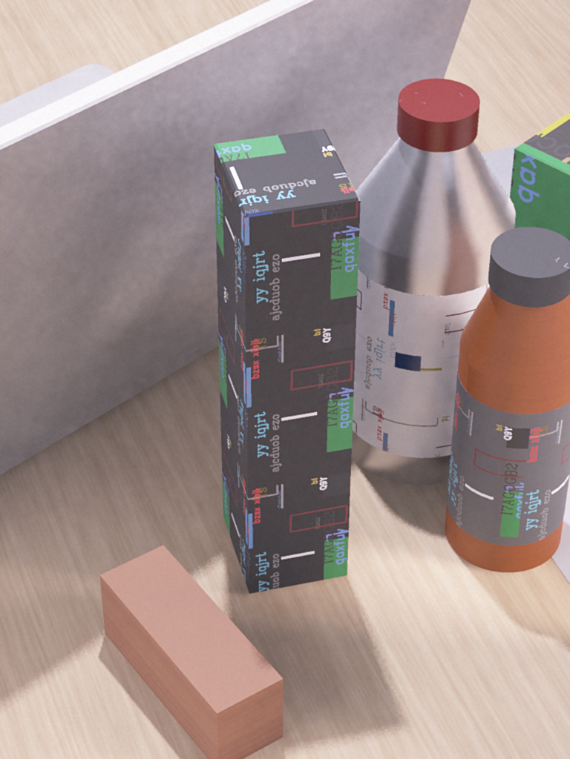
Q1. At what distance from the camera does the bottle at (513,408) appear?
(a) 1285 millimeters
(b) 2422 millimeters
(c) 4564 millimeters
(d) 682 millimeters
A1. d

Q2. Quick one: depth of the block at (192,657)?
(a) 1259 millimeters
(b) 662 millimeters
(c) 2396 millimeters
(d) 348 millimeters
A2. b

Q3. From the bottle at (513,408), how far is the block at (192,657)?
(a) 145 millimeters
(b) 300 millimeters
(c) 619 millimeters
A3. a

